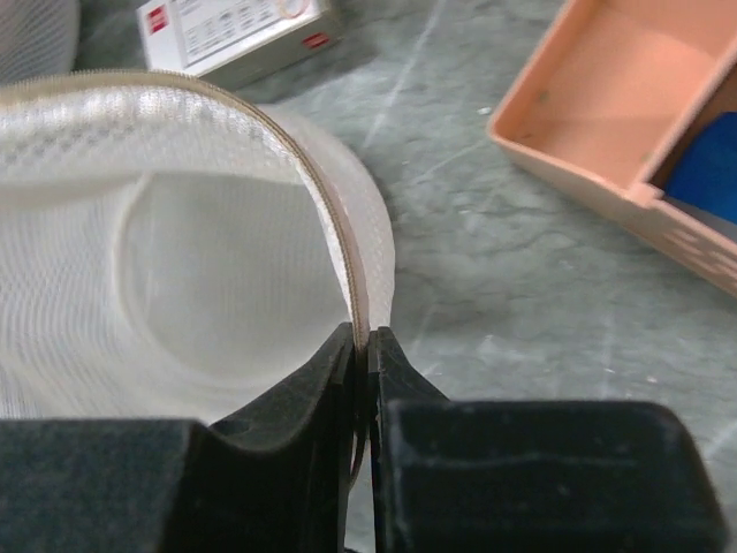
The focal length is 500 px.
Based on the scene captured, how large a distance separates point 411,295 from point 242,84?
0.534ft

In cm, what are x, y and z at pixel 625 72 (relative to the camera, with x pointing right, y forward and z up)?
(11.8, 22.4, 9.4)

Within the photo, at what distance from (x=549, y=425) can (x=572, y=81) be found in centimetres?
23.9

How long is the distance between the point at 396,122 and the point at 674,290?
16.0cm

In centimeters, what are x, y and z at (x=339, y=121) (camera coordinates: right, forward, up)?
(-1.7, 28.2, 8.7)

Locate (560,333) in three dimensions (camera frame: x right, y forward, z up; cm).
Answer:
(9.3, 24.1, -2.8)

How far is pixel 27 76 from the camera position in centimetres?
31.6

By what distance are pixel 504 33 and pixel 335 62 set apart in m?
0.094

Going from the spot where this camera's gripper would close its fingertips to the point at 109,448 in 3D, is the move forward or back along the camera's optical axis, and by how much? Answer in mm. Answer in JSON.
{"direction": "back", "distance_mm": 116}

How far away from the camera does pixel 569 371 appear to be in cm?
23.9

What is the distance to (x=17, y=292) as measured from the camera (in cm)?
18.9

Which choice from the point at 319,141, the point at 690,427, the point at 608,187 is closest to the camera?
the point at 608,187

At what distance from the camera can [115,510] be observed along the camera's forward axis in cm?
3.1

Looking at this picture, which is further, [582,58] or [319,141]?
[319,141]

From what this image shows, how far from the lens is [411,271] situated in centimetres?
26.8

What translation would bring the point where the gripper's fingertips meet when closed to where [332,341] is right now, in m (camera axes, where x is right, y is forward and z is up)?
(-0.008, -0.020, 0.001)

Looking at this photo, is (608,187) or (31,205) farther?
(31,205)

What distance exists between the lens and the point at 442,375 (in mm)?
263

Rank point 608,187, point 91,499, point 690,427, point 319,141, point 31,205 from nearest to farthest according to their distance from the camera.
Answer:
point 91,499 < point 608,187 < point 31,205 < point 690,427 < point 319,141

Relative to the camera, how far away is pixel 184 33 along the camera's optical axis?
0.279m

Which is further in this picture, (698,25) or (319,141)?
(319,141)

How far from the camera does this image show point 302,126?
0.933 feet

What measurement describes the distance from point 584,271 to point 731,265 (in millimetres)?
75

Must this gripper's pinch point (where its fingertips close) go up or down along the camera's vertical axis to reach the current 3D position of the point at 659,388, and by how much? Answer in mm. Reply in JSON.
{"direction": "down", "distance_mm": 34}

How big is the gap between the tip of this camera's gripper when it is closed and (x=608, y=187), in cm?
8.9

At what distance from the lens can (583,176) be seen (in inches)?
6.34

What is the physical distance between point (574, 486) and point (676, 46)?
0.251 meters
